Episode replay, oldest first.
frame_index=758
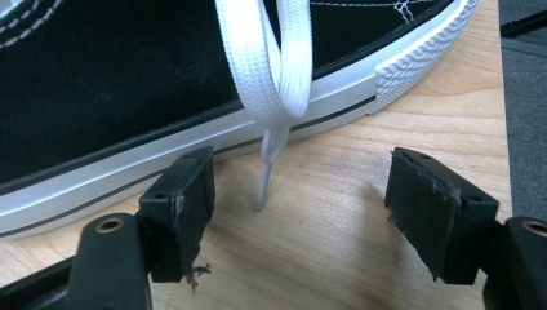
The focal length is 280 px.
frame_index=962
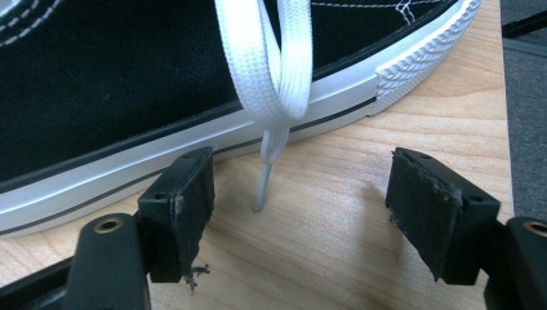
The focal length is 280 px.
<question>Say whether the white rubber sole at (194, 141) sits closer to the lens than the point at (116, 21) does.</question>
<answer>No</answer>
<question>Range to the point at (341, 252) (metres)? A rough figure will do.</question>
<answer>Roughly 0.10 meters.</answer>
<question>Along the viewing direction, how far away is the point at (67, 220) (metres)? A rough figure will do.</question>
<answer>Looks like 0.10 meters.</answer>
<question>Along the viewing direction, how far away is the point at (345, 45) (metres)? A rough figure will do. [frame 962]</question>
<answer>Maybe 0.10 meters.</answer>
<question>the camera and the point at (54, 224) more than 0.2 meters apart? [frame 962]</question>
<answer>No</answer>
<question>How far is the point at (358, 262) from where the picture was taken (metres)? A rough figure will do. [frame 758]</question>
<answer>I'd say 0.10 meters.</answer>
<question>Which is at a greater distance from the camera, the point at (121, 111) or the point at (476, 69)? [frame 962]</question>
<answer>the point at (476, 69)</answer>
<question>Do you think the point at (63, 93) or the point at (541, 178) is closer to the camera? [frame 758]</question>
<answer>The point at (63, 93).</answer>
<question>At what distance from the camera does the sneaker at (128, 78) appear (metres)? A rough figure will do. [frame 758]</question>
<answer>That's 0.08 meters.</answer>
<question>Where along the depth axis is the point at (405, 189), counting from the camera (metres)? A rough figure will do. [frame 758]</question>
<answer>Depth: 0.08 meters.</answer>
